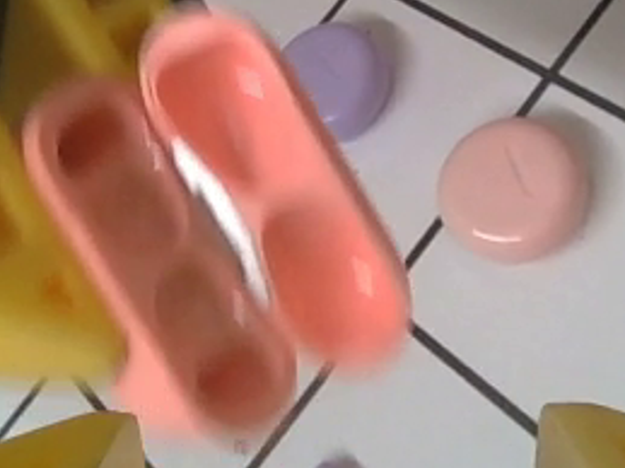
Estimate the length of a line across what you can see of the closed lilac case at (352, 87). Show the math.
Real size ≈ 4.4 cm
Endpoints: (317, 27), (372, 121)
Size in the image = √((372 - 317)² + (121 - 27)²) = 109 px
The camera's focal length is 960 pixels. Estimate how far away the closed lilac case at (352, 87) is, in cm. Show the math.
Depth = focal length × real size / size in the image = 960 × 4.4 / 109 = 38.8 cm
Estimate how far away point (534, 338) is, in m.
0.302
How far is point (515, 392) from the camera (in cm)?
29.7
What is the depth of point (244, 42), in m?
0.140
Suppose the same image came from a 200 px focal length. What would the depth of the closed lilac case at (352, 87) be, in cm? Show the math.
Depth = focal length × real size / size in the image = 200 × 4.4 / 109 = 8.1 cm
